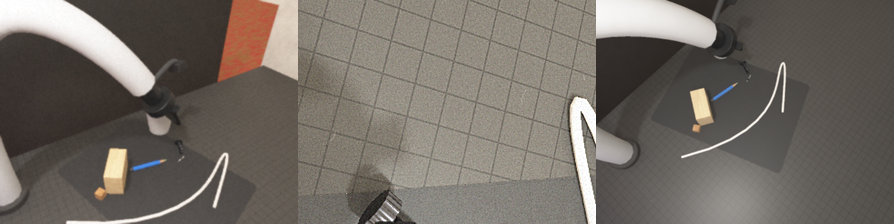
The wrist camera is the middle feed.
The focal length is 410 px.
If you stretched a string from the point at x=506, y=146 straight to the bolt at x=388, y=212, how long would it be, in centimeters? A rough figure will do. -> Just about 9 centimetres.
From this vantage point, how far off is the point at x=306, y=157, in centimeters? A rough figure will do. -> Approximately 21 centimetres.
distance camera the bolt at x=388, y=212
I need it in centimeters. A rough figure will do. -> Its depth is about 20 centimetres.
